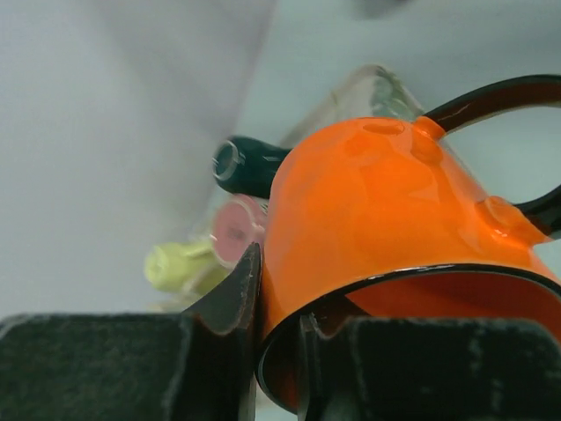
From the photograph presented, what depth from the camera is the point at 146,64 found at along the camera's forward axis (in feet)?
1.516

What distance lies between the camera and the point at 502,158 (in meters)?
0.320

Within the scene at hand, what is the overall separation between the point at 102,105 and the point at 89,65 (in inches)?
1.89

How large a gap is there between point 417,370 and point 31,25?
19.21 inches

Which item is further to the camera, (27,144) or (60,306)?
(60,306)

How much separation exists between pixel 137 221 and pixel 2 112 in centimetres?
21.8

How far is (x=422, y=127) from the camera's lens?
11.2 cm

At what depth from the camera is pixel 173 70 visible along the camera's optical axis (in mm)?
490

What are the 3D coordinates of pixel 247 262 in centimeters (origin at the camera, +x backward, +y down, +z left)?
(-12.2, 1.8, 1.2)

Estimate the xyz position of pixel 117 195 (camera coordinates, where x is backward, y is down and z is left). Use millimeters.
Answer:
(-499, -21, 237)

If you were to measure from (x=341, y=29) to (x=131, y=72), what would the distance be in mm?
289

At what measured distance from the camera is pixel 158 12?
1.475 ft

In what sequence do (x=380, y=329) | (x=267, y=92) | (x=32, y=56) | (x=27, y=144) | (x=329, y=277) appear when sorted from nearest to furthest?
(x=380, y=329) < (x=329, y=277) < (x=32, y=56) < (x=27, y=144) < (x=267, y=92)

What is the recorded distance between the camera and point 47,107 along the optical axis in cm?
40.4

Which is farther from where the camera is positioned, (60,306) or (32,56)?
(60,306)

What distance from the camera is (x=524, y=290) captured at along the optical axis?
97 millimetres

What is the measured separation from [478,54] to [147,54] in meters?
0.399

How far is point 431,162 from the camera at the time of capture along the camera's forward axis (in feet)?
0.320

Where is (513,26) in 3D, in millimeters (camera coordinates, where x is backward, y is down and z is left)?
(-329, -178, -226)

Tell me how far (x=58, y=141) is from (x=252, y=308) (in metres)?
0.446

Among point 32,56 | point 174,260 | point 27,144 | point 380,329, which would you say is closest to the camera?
point 380,329

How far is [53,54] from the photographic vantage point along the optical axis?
1.281 ft
